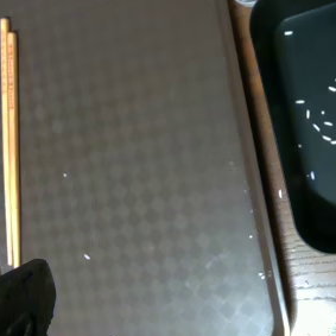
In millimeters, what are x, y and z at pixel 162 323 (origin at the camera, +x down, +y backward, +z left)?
(137, -349, 4)

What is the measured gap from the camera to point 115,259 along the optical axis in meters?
0.366

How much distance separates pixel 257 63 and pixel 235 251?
15.1cm

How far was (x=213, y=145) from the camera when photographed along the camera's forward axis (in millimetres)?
316

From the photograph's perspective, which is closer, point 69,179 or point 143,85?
point 143,85

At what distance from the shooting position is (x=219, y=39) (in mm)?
308

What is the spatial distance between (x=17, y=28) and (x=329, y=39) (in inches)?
11.65

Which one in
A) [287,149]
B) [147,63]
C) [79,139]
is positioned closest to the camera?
[287,149]

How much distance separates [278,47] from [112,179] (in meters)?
0.186

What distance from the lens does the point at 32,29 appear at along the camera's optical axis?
1.280ft

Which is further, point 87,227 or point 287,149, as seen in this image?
point 87,227

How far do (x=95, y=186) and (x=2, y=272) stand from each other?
5.54 inches

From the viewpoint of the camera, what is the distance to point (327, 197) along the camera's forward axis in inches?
10.97

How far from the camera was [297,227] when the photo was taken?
27.6 cm

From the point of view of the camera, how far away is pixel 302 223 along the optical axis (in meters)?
0.279

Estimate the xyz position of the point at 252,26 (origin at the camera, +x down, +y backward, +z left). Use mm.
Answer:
(-107, -281, -64)

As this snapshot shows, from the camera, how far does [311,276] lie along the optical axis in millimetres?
288
